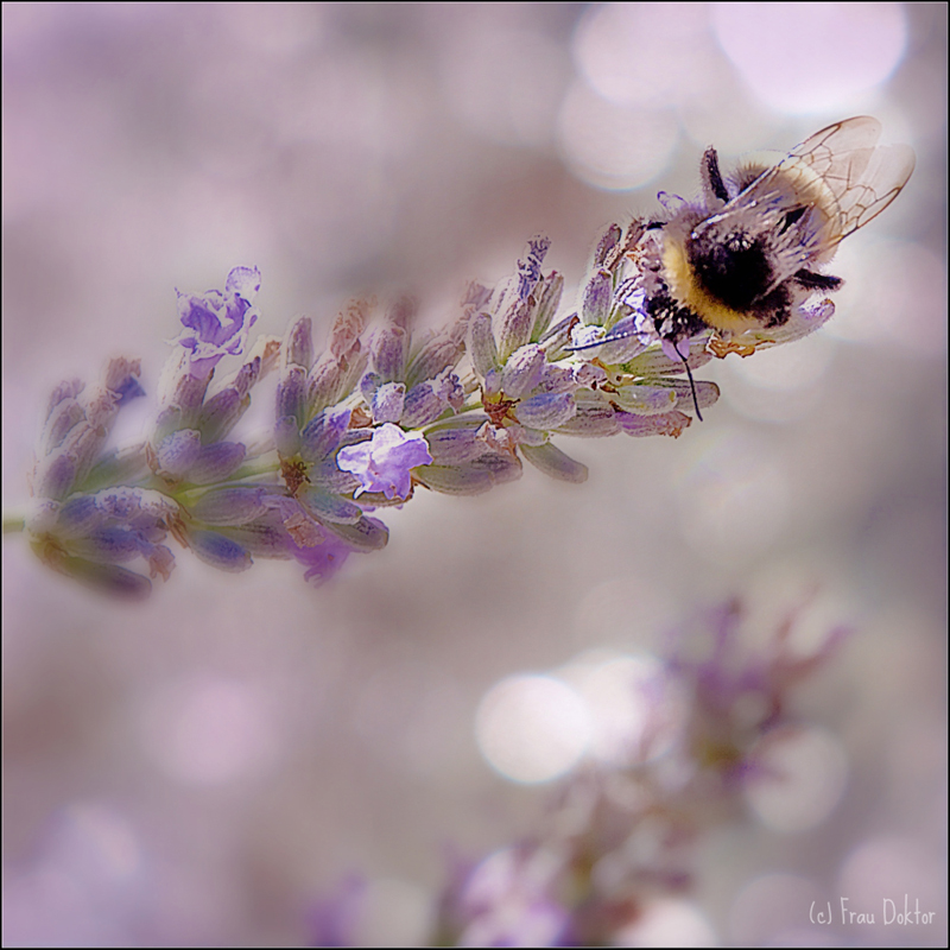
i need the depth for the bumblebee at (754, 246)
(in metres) about 0.055 m
